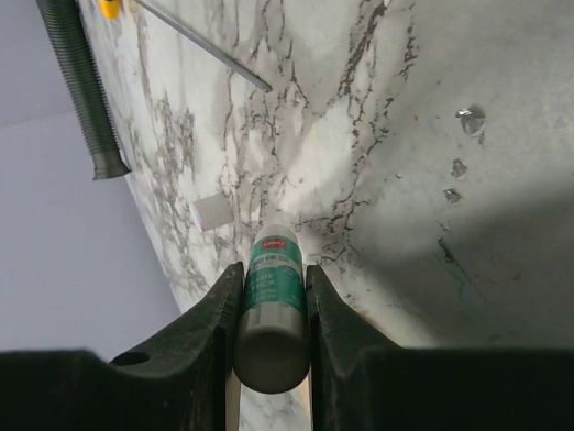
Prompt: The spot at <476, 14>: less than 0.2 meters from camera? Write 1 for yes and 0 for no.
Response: 1

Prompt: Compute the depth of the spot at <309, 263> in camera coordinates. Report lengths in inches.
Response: about 7.5 inches

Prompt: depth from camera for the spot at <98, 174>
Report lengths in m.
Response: about 0.657 meters

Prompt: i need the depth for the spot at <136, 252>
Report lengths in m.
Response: about 0.814 meters

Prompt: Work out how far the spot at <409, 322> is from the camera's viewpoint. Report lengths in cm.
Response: about 13.6 centimeters

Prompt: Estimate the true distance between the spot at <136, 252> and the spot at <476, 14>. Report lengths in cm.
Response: about 80.7 centimeters

